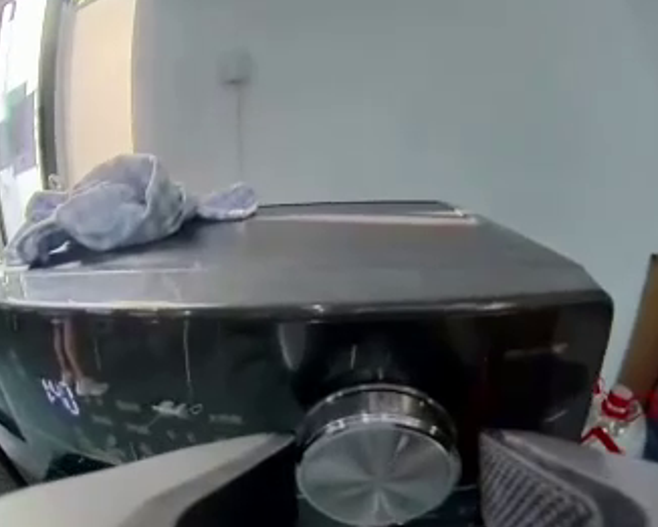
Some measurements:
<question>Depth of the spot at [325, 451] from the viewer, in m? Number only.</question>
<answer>0.108</answer>
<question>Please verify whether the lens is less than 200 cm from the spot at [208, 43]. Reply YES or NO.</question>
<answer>YES</answer>
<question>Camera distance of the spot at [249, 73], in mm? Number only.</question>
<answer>809</answer>
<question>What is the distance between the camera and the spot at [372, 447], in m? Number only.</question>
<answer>0.104</answer>
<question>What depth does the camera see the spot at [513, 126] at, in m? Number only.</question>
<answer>0.684</answer>
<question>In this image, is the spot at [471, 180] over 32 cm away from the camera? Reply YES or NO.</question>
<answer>YES</answer>
